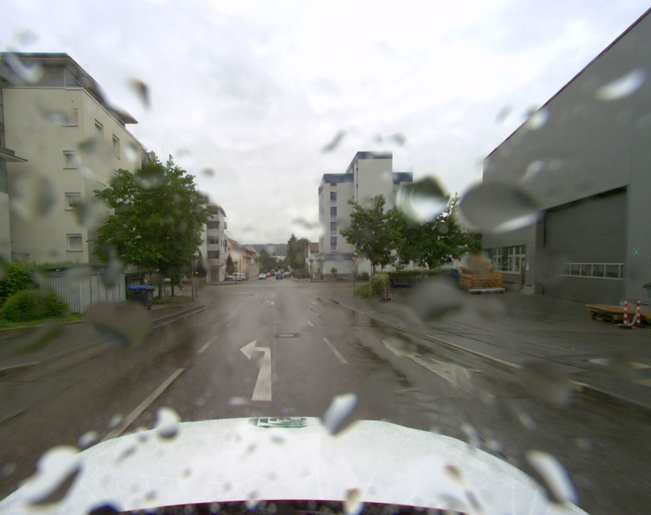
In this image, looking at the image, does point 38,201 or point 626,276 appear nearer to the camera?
point 626,276

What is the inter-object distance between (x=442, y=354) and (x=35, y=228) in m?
25.7

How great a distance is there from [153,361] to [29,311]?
9.10m

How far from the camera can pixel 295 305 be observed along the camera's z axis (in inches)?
871

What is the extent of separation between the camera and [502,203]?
30889mm

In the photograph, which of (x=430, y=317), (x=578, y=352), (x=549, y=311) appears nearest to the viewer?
(x=578, y=352)

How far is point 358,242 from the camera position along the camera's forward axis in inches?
1275

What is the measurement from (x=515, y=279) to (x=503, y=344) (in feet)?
69.6

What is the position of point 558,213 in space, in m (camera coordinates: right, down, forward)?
(12.87, -2.37, 22.85)

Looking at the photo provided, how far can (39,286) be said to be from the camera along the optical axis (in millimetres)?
14288

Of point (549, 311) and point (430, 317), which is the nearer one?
point (430, 317)

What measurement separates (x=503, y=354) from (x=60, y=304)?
14.5m

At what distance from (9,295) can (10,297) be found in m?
1.24

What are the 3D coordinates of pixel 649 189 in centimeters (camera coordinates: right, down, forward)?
(1142, -235, 1512)

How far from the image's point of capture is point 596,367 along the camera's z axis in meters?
6.40

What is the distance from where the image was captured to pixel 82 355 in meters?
6.97

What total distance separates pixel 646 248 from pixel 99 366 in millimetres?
18188

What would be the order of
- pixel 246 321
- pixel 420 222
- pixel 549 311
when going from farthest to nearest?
pixel 420 222 → pixel 549 311 → pixel 246 321

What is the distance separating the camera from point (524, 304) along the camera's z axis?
18.4 m

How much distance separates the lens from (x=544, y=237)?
24.1 metres

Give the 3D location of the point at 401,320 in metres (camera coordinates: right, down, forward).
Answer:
(2.74, 2.37, 14.11)

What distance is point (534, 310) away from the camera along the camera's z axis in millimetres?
16455

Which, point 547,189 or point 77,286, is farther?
point 547,189
